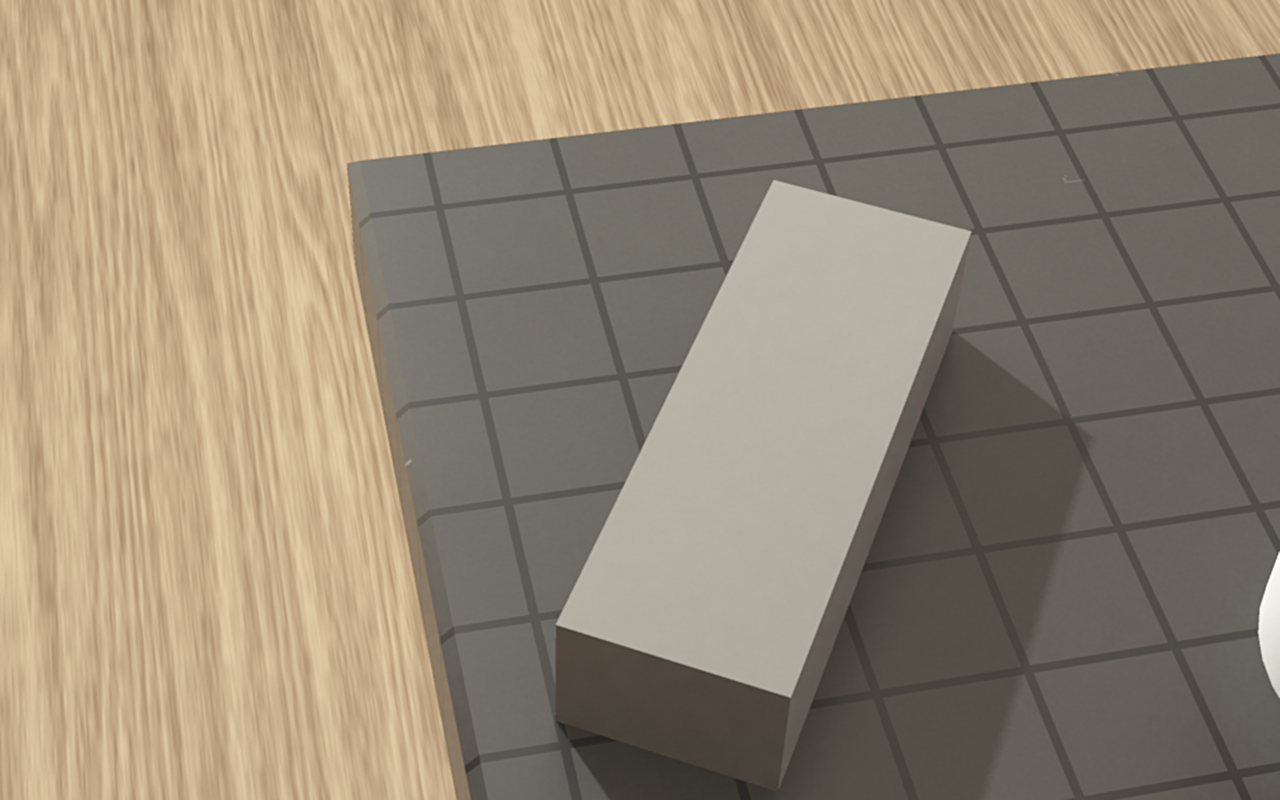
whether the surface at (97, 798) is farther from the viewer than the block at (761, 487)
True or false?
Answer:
true
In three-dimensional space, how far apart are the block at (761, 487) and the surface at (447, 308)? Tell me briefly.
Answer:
Best guess: 0.07 m.
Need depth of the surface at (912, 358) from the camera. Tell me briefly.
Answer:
Somewhere near 0.31 m.
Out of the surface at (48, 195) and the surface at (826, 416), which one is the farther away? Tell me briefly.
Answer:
The surface at (48, 195) lies farther out.
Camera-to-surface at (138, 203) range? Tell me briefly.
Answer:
Its depth is about 1.67 m.
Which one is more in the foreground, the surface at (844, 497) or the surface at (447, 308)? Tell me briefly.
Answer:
The surface at (844, 497) is closer.
